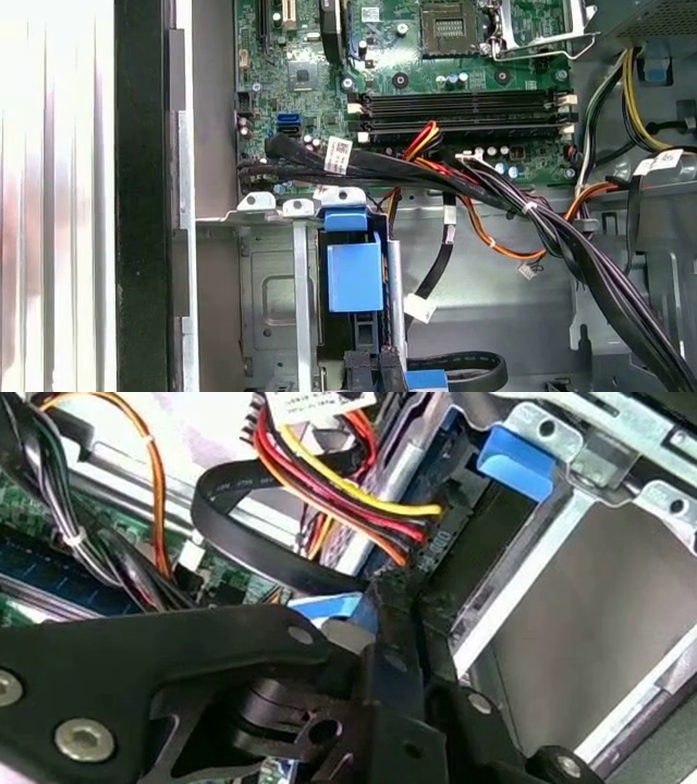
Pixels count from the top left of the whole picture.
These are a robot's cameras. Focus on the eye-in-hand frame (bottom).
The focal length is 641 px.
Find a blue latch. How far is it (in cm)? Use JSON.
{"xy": [532, 453], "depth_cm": 13.7}
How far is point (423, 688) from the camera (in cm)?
13.0
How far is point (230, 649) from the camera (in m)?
0.099
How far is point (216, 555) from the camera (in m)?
0.302
